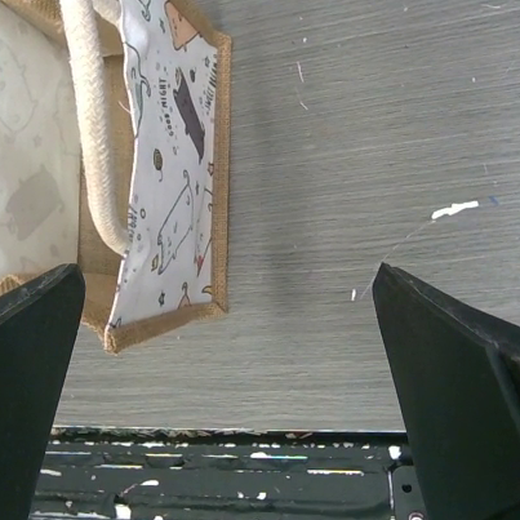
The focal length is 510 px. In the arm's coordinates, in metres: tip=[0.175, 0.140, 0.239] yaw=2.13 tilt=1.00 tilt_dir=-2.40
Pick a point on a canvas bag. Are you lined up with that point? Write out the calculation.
Canvas bag: pixel (156, 146)
Spot straight below the gripper: (319, 272)
Error right in the picture ≈ -0.070 m
Error up in the picture ≈ 0.069 m
Picture right, in the arm's axes = (cos(yaw), sin(yaw)) = (cos(2.13), sin(2.13)) = (-0.531, 0.848)
Picture up, in the arm's axes = (-sin(yaw), cos(yaw)) = (-0.848, -0.531)
Move = error right · picture right + error up · picture up = -0.070 · (-0.531, 0.848) + 0.069 · (-0.848, -0.531) = (-0.021, -0.096) m
Goal = tip + move = (0.175, 0.140) + (-0.021, -0.096) = (0.154, 0.044) m
Distance to move = √((-0.021)² + (-0.096)²) = 0.098 m
Lined up (within 0.02 m)? 0.098 ≥ 0.02, so no
